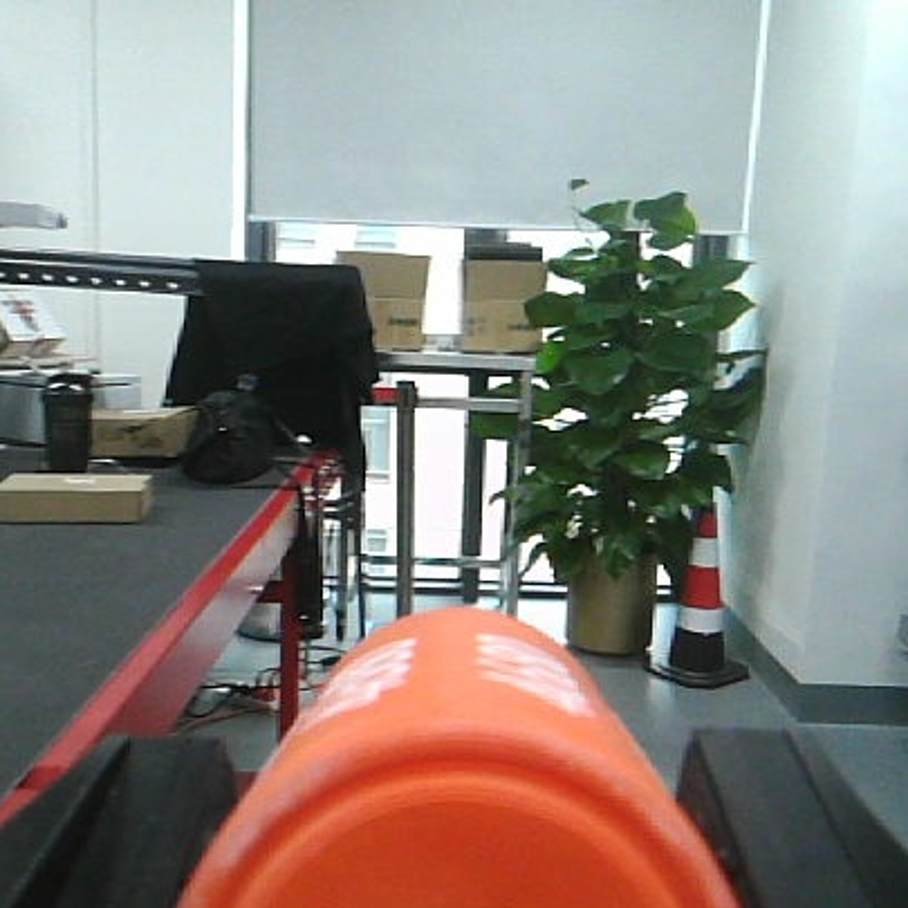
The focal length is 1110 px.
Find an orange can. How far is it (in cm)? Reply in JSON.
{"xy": [456, 884], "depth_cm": 8.3}
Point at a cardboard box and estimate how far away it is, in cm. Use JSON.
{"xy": [28, 498], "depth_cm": 159.8}
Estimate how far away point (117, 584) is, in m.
1.282
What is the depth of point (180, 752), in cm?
11.1
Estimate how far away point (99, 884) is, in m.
0.091
